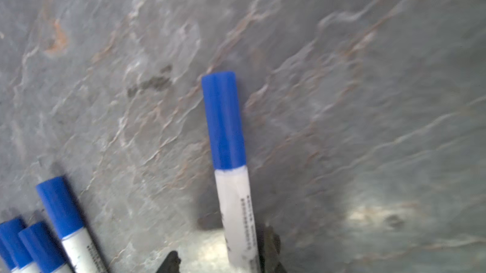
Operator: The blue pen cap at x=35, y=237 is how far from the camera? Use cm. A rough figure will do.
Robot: That's 14 centimetres.
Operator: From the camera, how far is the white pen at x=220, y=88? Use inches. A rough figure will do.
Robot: The white pen at x=220, y=88 sits about 3 inches away.
